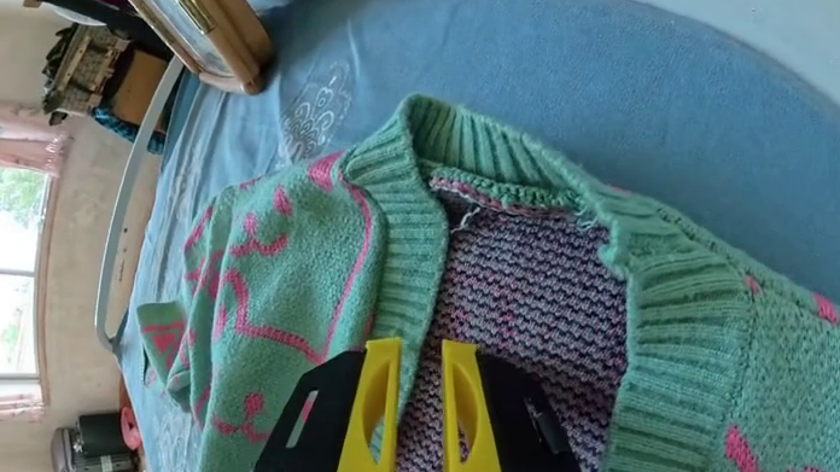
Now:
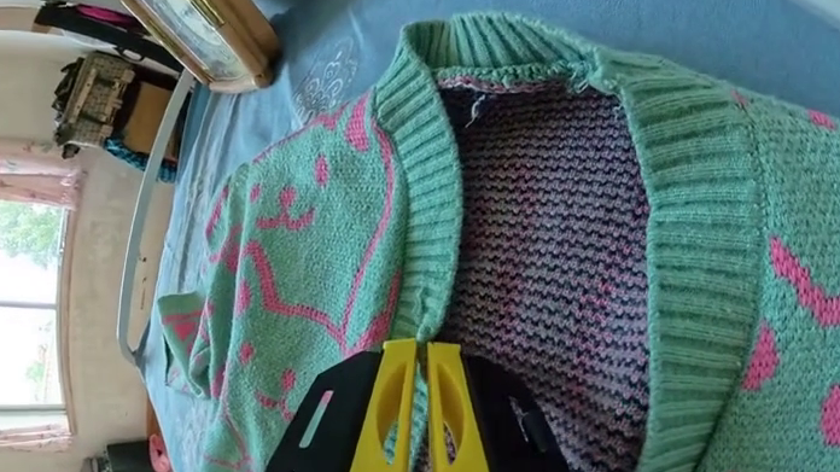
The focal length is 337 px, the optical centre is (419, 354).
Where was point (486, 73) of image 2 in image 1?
[487, 185]
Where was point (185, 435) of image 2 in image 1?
[162, 435]
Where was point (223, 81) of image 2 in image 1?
[213, 74]
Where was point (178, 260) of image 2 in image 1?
[158, 258]
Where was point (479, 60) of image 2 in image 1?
[482, 169]
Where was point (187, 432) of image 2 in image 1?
[164, 433]
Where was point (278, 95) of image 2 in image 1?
[267, 110]
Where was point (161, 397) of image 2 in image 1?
[137, 391]
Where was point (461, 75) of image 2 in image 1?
[459, 181]
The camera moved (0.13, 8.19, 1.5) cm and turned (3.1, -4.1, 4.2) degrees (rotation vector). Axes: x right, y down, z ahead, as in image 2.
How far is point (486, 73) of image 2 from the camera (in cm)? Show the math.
Match in image 1: (487, 185)
Lens distortion: too large to triangulate
Estimated depth ≈ 16.0 cm
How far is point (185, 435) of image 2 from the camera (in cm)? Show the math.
Match in image 1: (162, 435)
Lens distortion: too large to triangulate
Estimated depth ≈ 63.1 cm
